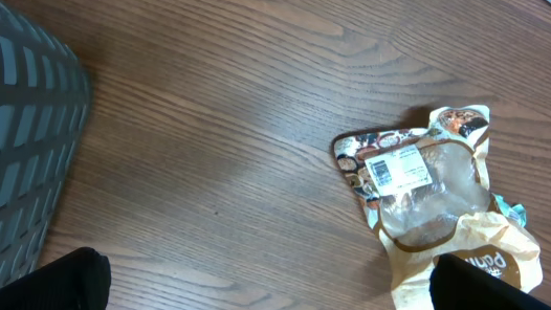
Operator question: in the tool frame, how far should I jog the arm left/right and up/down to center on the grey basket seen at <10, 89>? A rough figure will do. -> Left: 123 mm and up: 27 mm.
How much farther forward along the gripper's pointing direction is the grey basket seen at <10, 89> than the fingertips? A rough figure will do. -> Around 87 mm.
